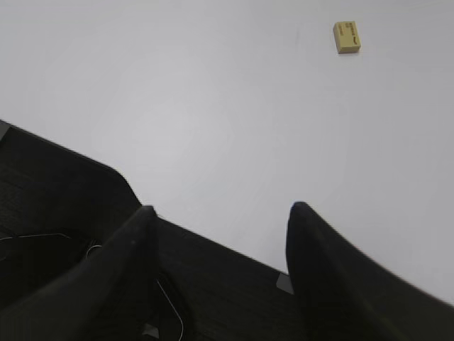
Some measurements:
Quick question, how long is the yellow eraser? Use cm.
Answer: ~3.3 cm
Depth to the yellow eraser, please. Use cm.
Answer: ~36.5 cm
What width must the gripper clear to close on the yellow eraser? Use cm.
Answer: ~2.2 cm
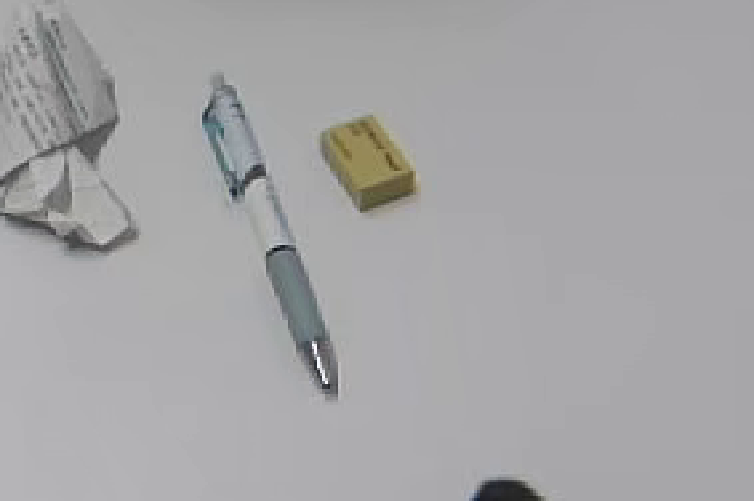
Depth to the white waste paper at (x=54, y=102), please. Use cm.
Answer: ~44.8 cm
